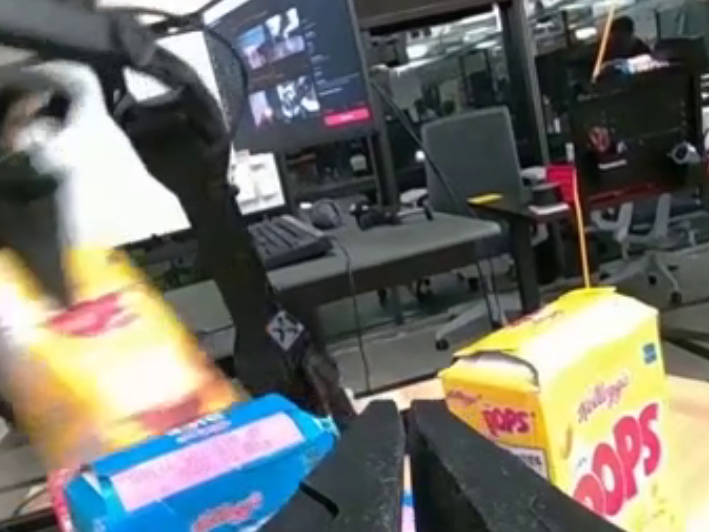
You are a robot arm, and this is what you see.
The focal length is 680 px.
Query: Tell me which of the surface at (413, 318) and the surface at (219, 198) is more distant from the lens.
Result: The surface at (413, 318) is the more distant one.
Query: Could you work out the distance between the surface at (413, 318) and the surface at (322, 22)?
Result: Just about 10 feet.
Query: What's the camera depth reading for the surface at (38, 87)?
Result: The surface at (38, 87) sits about 1 foot away.
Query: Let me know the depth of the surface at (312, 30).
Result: I'd say 4 feet.
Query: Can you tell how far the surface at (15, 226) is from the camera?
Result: Close to 1 foot.
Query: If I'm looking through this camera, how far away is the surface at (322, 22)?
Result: Approximately 4 feet.
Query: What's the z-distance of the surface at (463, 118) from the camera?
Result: Close to 11 feet.
